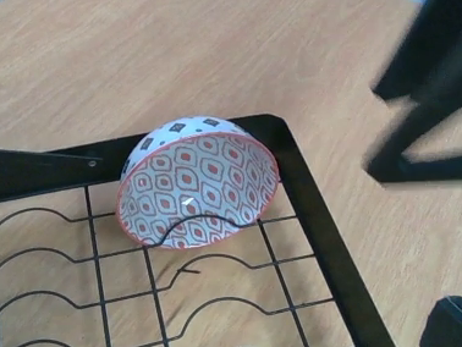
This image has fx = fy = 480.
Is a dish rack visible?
Yes

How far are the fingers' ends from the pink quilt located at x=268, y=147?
This photo doesn't show any pink quilt.

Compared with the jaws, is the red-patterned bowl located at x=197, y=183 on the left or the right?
Left

